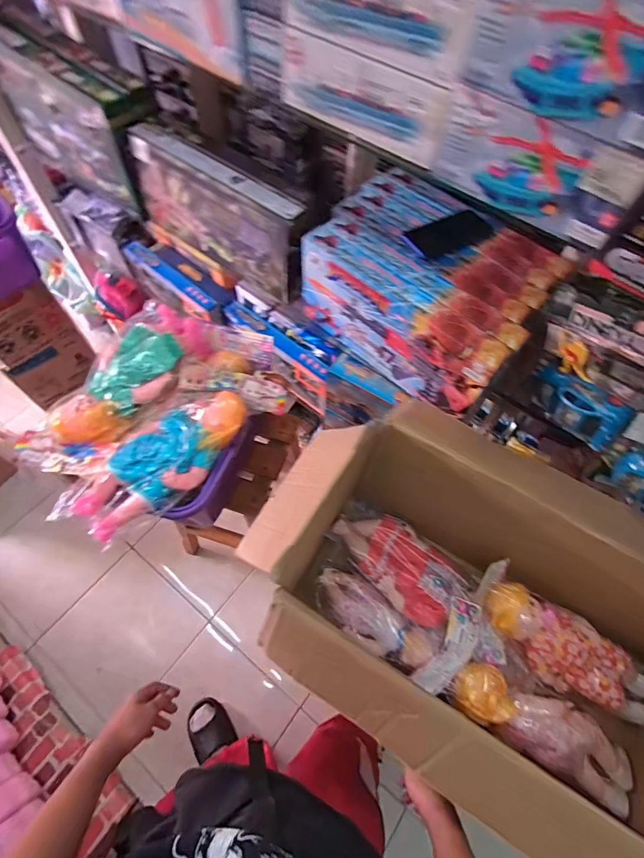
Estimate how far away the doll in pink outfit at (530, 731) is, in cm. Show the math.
Edges: (458, 673), (633, 789)
Real size ≈ 34.2 cm
Size in the image = √((633 − 458)² + (789 − 673)²) = 210 px
Focal length ≈ 420 px
Distance = focal length × real size ÷ size in the image = 420 × 34.2 ÷ 210 = 68.4 cm
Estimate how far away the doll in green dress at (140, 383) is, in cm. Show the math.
Edges: (57, 443), (193, 317)
Real size ≈ 34.5 cm
Size in the image = √((193 − 57)² + (443 − 317)²) = 185 px
Distance = focal length × real size ÷ size in the image = 420 × 34.5 ÷ 185 = 78.3 cm
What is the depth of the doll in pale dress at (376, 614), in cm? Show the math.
Edges: (319, 577), (426, 663)
Real size ≈ 25.7 cm
Size in the image = √((426 − 319)² + (663 − 577)²) = 137 px
Distance = focal length × real size ÷ size in the image = 420 × 25.7 ÷ 137 = 78.8 cm
